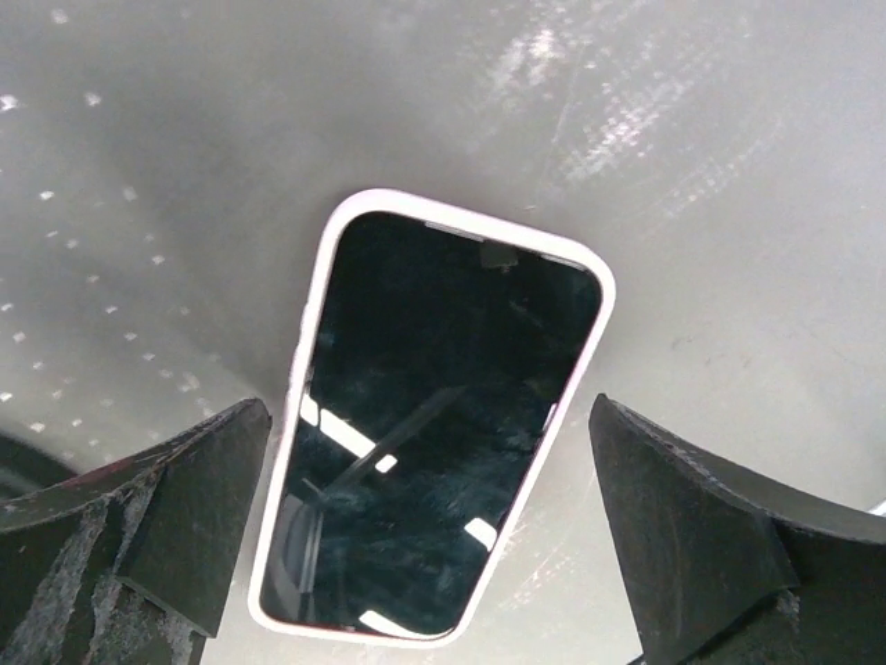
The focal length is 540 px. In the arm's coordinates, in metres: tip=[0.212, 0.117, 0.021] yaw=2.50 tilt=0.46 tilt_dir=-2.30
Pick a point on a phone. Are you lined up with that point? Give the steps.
Phone: at (453, 322)
Going straight down, the gripper lands at: (428, 400)
Error right in the picture ≈ 0.007 m
Error up in the picture ≈ 0.024 m
Picture right, in the arm's axes = (cos(yaw), sin(yaw)) = (cos(2.50), sin(2.50)) = (-0.801, 0.598)
Picture up, in the arm's axes = (-sin(yaw), cos(yaw)) = (-0.598, -0.801)
Move = error right * picture right + error up * picture up = 0.007 * (-0.801, 0.598) + 0.024 * (-0.598, -0.801) = (-0.020, -0.015) m
New position = tip + move = (0.212, 0.117) + (-0.020, -0.015) = (0.192, 0.102) m
Distance to move = sqrt((-0.020)^2 + (-0.015)^2) = 0.025 m
Lined up (within 0.02 m)? 0.025 >= 0.02, so no
